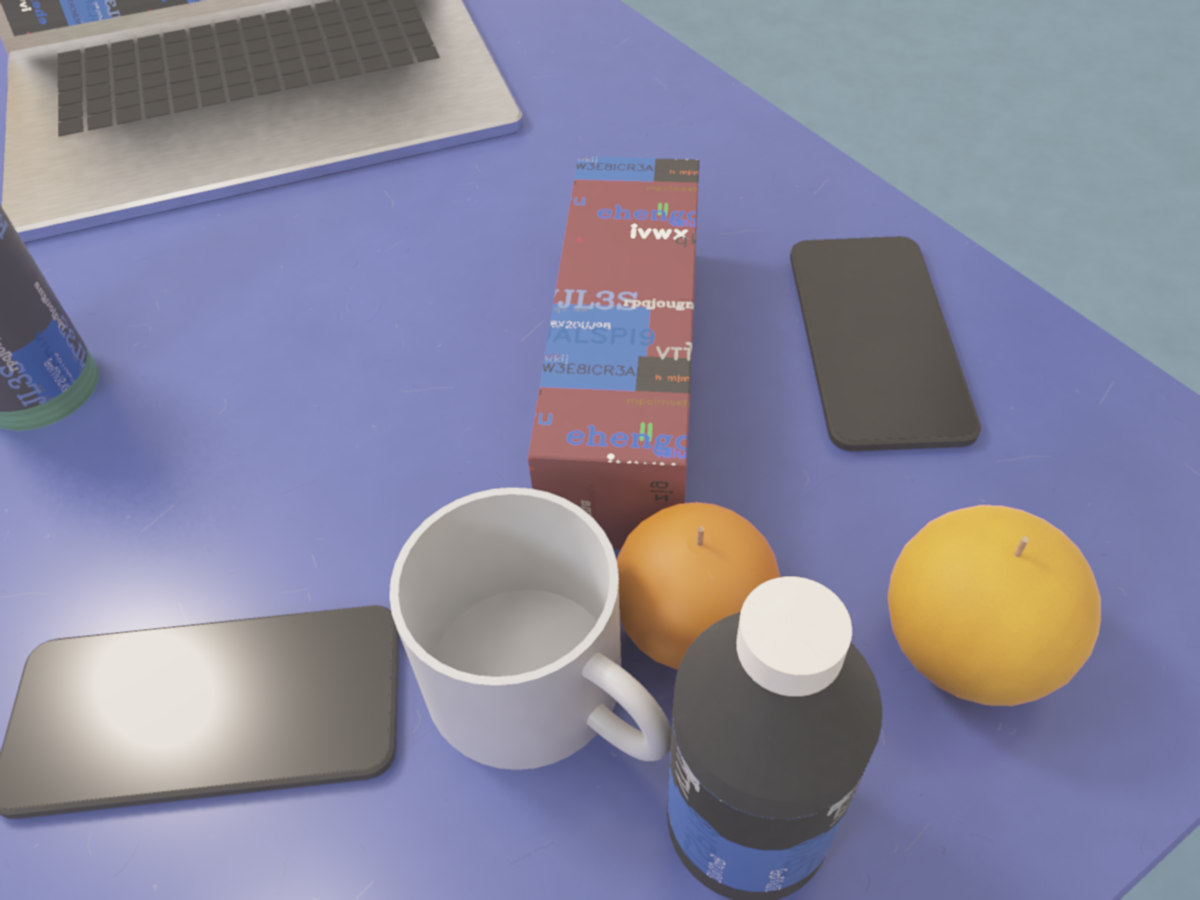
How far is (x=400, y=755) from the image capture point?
41.5 centimetres

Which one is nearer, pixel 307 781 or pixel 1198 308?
pixel 307 781

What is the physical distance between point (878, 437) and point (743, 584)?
0.15 meters

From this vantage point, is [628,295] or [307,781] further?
[628,295]

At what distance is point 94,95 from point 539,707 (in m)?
0.58

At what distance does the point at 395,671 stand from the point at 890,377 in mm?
288

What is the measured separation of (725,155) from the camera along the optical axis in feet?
2.18

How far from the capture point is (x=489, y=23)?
2.554ft

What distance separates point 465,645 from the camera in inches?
17.38

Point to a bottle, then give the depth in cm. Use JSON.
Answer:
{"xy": [769, 741], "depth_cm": 28.7}

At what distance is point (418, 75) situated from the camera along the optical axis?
714mm

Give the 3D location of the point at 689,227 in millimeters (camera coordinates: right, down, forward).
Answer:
(45, -113, 514)

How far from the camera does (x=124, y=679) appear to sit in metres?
0.43

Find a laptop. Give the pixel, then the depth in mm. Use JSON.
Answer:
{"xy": [227, 99], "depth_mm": 702}

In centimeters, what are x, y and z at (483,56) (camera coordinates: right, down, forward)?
(-8.4, -28.2, 72.7)

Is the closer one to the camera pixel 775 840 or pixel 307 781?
pixel 775 840

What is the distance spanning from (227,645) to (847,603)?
27.4 centimetres

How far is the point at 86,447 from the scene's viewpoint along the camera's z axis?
0.52 m

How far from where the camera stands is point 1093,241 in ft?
5.12
